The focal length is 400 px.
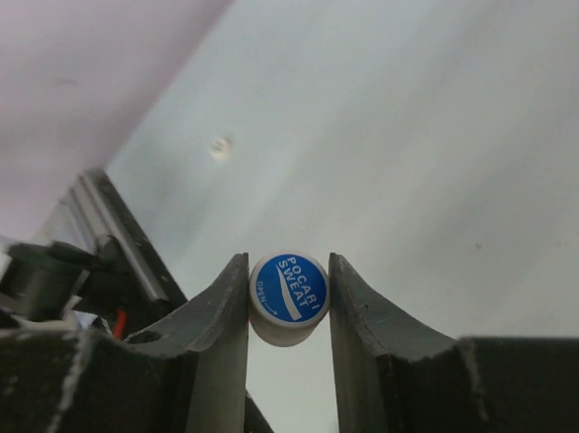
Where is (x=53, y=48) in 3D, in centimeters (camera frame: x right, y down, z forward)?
(-37.1, -26.3, 61.9)

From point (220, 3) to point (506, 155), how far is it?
60.4cm

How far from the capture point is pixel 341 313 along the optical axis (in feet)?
0.295

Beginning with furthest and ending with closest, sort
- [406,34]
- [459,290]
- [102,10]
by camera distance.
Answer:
[102,10] → [406,34] → [459,290]

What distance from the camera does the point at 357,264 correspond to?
0.382m

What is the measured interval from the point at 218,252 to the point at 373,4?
369 mm

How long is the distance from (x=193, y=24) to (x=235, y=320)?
75.5 centimetres

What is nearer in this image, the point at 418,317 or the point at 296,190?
the point at 418,317

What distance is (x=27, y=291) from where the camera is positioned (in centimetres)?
41.7

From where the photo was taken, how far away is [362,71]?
18.42 inches

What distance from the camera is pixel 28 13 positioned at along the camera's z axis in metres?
0.579

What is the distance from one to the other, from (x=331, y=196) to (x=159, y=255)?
26.6 cm

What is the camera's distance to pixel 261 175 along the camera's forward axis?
0.496 m

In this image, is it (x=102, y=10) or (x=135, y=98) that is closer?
(x=102, y=10)

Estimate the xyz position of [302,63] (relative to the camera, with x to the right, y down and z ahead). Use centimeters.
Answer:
(1.8, -20.6, 53.1)

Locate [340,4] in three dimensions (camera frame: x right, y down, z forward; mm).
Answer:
(69, -288, 534)

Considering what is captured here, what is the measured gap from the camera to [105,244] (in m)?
0.602

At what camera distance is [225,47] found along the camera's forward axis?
645mm

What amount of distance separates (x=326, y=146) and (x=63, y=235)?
525mm

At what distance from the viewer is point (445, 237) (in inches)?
13.59

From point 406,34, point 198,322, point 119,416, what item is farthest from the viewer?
point 406,34

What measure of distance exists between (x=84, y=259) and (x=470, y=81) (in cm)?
47.2
